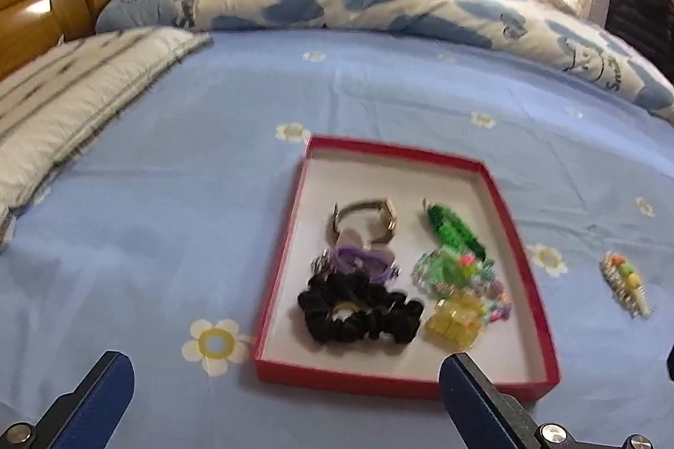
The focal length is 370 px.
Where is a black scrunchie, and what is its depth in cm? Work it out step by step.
Location: (384, 311)
Edges: (300, 307), (423, 308)
Span in the image = √((423 - 300)² + (308 - 307)²) = 123 px
True span ≈ 8.8 cm
Depth = focal length × true span / span in the image = 370 × 8.8 / 123 = 26.5 cm
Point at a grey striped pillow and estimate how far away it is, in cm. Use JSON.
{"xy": [54, 106], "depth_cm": 41.4}
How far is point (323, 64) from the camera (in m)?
0.623
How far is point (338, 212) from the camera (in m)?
0.336
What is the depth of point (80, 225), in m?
0.333
